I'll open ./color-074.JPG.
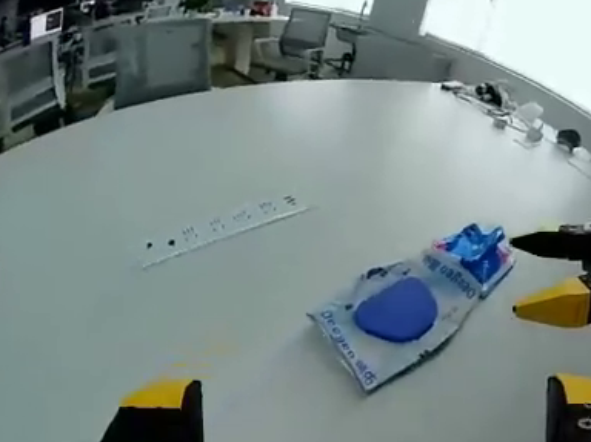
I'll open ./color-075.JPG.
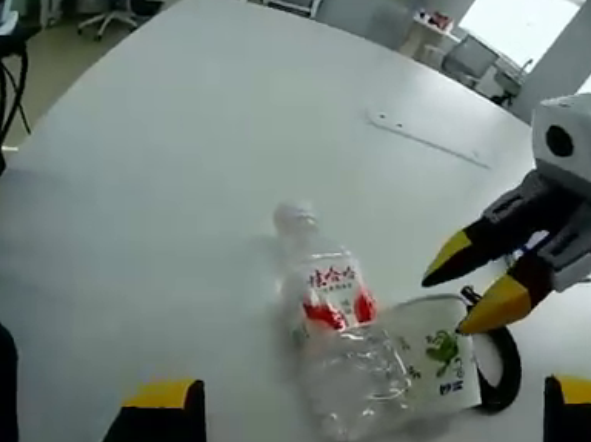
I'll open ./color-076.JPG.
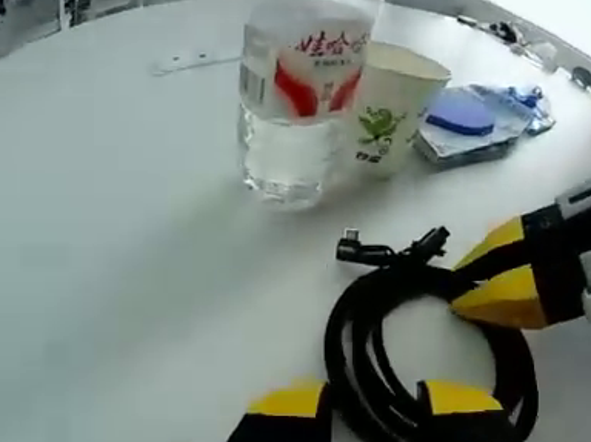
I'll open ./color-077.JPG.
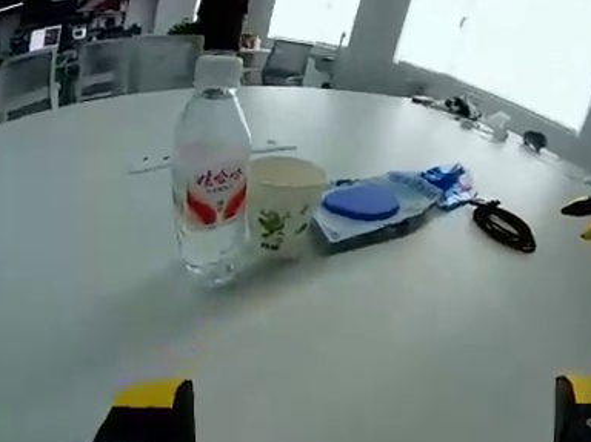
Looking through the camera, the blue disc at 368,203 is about 0.40 m away.
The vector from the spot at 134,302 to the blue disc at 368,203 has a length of 0.29 m.
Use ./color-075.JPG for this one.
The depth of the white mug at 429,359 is 0.18 m.
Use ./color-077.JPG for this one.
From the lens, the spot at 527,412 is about 0.17 m away.
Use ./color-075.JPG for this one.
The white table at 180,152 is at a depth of 0.31 m.
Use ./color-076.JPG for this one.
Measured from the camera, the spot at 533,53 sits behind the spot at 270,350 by 0.94 m.
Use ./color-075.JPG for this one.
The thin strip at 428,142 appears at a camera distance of 0.52 m.
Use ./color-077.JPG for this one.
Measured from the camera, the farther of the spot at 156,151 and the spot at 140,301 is the spot at 156,151.
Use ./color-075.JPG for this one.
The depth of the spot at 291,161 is 0.35 m.
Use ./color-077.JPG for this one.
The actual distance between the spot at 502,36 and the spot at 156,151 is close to 2.51 m.
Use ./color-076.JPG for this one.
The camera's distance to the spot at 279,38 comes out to 0.12 m.
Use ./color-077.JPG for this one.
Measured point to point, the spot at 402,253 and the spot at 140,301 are 0.27 m apart.
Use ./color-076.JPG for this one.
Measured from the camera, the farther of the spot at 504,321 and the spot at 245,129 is the spot at 245,129.
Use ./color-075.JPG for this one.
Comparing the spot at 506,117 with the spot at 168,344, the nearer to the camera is the spot at 168,344.
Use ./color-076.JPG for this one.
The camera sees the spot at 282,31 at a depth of 0.11 m.
